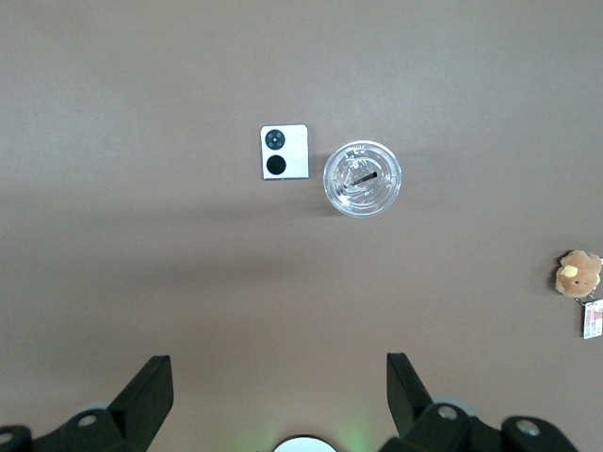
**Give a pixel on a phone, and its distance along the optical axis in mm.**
(285, 152), 592 millimetres

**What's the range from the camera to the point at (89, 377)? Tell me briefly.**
Roughly 708 millimetres from the viewpoint.

